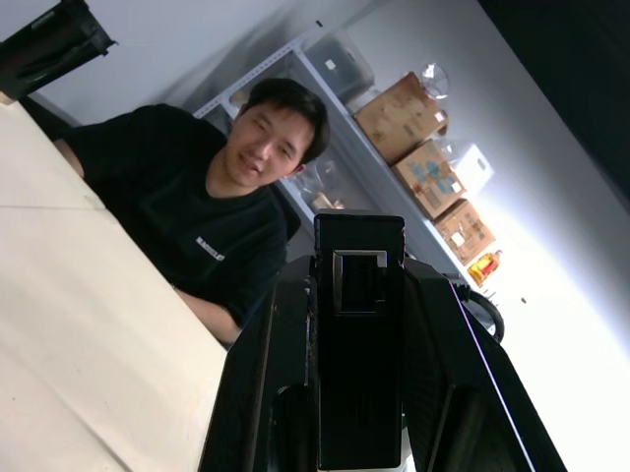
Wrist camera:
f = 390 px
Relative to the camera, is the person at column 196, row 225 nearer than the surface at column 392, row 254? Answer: no
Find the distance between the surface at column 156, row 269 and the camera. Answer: approx. 79 cm
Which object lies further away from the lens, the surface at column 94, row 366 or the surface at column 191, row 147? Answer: the surface at column 191, row 147
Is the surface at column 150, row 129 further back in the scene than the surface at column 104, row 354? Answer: yes
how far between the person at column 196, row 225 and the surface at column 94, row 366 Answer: approx. 58 cm
